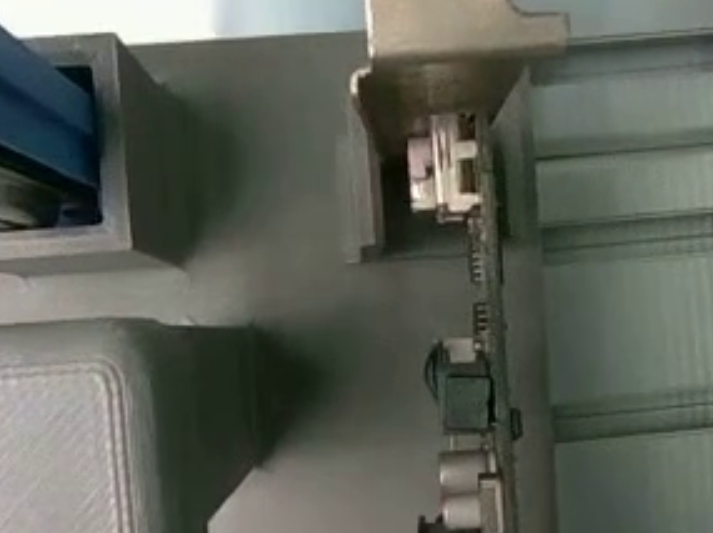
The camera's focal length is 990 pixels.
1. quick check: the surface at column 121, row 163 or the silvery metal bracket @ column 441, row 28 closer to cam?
Pretty sure it's the silvery metal bracket @ column 441, row 28.
